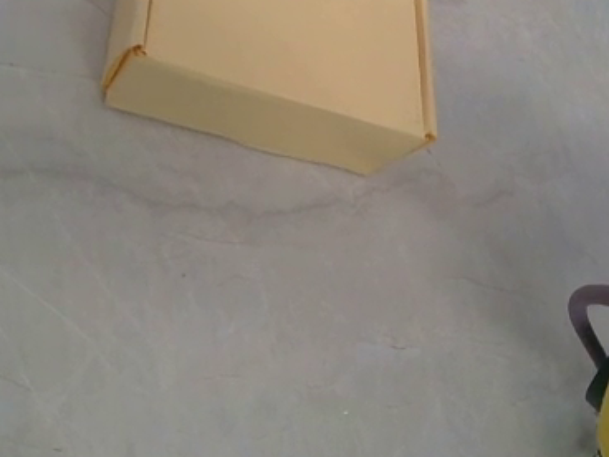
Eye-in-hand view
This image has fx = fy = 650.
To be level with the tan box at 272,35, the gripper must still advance 211 mm.
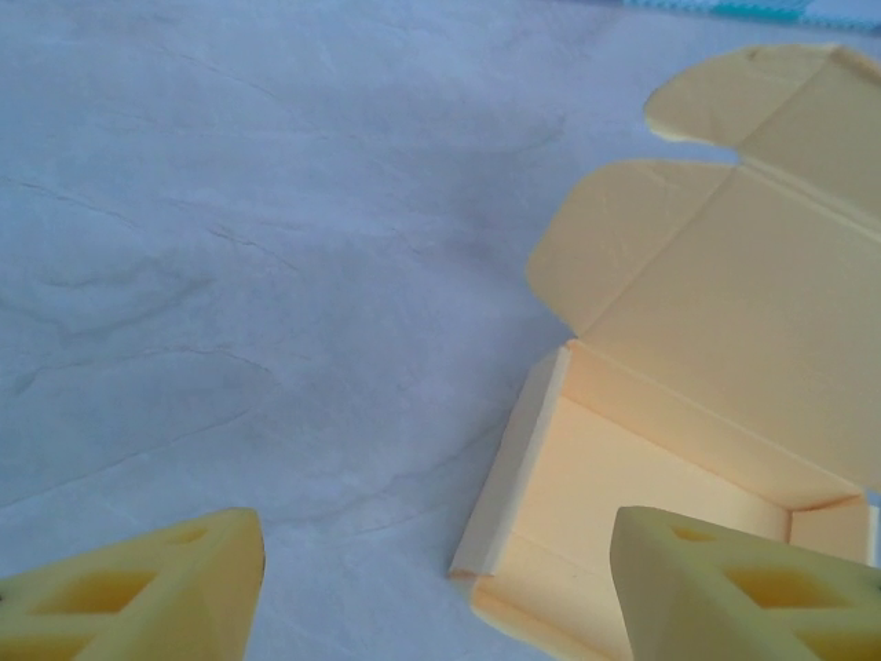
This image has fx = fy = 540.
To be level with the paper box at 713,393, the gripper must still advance 120 mm.
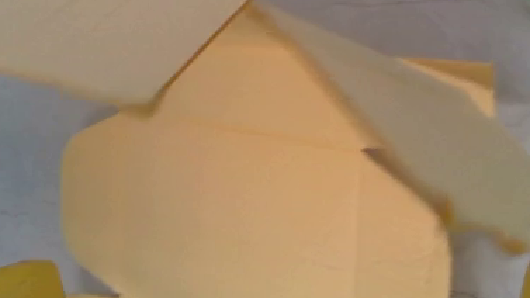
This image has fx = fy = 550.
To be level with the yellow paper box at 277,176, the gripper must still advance 127 mm.
